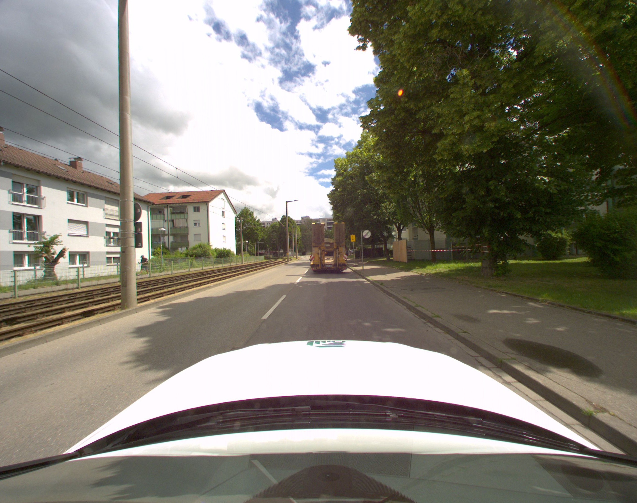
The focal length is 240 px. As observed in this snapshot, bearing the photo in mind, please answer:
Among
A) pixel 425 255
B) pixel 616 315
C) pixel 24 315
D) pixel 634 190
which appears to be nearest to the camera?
pixel 616 315

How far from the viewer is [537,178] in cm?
884

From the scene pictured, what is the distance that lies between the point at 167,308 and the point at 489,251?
37.5 ft

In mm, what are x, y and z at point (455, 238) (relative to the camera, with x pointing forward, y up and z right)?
(10099, 486, 5624)

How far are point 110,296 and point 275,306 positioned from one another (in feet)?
28.7

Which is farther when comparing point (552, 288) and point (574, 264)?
point (574, 264)

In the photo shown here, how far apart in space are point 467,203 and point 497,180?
7.37 feet

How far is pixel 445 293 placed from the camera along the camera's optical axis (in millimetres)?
7422

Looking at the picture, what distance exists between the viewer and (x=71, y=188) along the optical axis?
20.9 metres

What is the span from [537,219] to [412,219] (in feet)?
30.7

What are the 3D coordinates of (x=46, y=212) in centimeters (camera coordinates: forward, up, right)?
(1897, 299, -2200)

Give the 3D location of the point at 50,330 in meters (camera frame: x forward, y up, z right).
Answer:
(5.27, -1.75, -6.02)

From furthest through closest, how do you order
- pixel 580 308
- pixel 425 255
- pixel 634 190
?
1. pixel 425 255
2. pixel 634 190
3. pixel 580 308

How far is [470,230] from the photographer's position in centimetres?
841

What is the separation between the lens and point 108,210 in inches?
964

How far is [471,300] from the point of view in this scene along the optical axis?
6.30 meters

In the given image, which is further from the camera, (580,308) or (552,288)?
(552,288)

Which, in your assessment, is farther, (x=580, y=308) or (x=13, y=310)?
(x=13, y=310)

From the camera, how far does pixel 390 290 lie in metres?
8.46

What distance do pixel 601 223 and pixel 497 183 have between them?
171 inches

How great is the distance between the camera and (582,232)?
9215 millimetres

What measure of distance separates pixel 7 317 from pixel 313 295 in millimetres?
9354

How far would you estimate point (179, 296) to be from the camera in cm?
822
